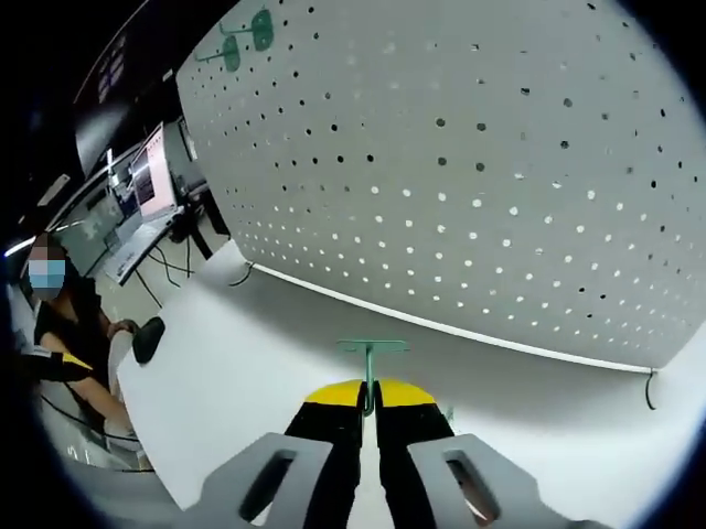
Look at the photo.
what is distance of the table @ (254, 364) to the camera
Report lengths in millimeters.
244 millimeters
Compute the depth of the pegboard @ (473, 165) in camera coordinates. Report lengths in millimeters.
122 millimeters
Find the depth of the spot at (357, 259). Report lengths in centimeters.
23.5 centimeters
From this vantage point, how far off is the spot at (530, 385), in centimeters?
17.2 centimeters
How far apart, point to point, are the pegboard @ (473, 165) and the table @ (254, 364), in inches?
11.7 inches
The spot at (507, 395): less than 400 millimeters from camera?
yep
